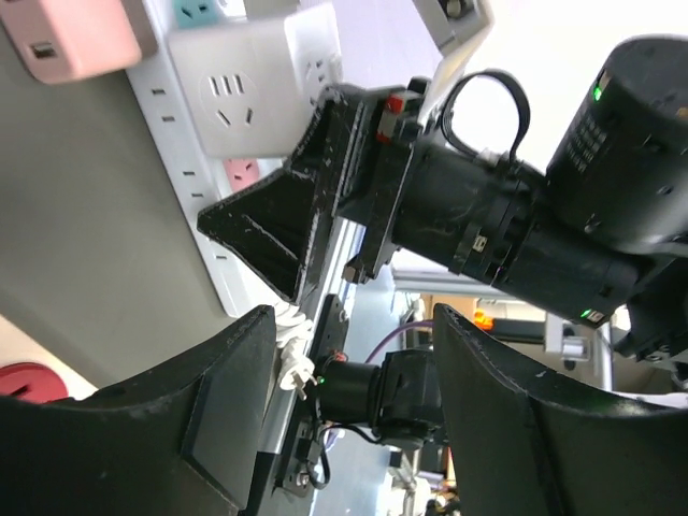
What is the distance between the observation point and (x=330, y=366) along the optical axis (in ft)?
1.410

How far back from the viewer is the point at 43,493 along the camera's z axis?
0.045m

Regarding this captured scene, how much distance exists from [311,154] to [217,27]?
6.6 centimetres

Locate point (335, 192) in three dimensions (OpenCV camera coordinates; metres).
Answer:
(-0.005, -0.026, 0.169)

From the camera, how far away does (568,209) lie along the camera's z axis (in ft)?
0.527

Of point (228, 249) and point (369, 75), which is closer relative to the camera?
point (228, 249)

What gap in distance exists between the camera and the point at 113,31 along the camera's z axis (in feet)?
0.519

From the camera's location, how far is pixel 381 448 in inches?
29.76

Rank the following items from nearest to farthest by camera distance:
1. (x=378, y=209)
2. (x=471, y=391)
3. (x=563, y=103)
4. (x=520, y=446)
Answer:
(x=520, y=446) → (x=471, y=391) → (x=378, y=209) → (x=563, y=103)

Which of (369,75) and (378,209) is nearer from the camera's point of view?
(378,209)

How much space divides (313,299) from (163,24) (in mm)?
310

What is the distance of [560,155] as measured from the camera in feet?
0.518

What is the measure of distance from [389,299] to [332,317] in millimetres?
313

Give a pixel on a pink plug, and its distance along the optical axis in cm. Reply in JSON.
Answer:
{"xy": [75, 38], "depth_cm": 14.6}

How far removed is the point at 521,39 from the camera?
1.349 ft

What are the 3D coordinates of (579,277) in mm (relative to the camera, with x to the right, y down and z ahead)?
(100, 8, 181)

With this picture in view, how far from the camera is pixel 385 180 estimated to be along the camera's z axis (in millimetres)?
181

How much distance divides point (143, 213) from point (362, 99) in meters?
0.131
